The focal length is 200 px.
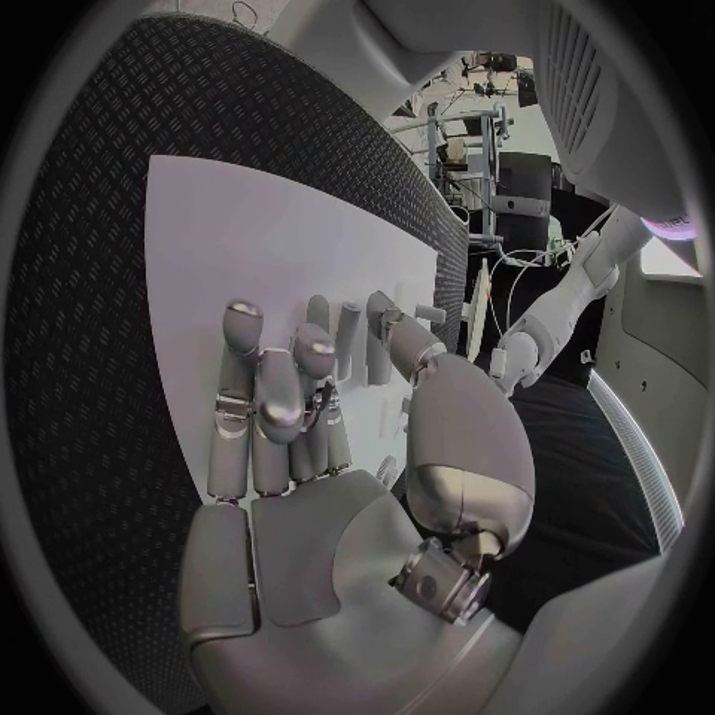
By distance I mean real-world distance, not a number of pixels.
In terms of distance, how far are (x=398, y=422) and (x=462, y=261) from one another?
0.458 metres

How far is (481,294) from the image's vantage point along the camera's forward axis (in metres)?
1.156

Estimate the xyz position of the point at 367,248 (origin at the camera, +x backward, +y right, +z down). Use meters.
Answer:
(-0.174, 0.014, -0.080)

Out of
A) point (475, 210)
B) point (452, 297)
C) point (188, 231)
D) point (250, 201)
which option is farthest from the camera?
point (475, 210)

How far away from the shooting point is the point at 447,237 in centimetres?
38.1

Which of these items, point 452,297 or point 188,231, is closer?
point 188,231

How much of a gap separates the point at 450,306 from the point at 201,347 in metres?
0.520

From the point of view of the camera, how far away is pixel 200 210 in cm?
7.1

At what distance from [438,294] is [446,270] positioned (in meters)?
0.064

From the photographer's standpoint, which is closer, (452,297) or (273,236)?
(273,236)

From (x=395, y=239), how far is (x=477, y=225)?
75.56 inches

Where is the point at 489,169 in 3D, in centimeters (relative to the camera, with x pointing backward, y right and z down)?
(-78.1, 77.5, -84.8)

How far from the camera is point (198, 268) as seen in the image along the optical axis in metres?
0.078

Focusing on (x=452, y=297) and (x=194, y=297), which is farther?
(x=452, y=297)

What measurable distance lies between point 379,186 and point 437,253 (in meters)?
0.214

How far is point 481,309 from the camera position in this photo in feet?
4.067

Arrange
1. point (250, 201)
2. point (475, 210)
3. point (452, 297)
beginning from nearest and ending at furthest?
point (250, 201)
point (452, 297)
point (475, 210)

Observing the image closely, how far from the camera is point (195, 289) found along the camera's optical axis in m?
0.079

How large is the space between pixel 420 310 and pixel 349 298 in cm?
13.6

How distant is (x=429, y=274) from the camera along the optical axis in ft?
1.026

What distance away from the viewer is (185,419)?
8.4 centimetres

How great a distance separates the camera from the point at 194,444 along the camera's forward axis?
3.50 inches

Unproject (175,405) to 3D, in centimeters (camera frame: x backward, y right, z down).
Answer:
(-7.8, -9.3, 2.1)
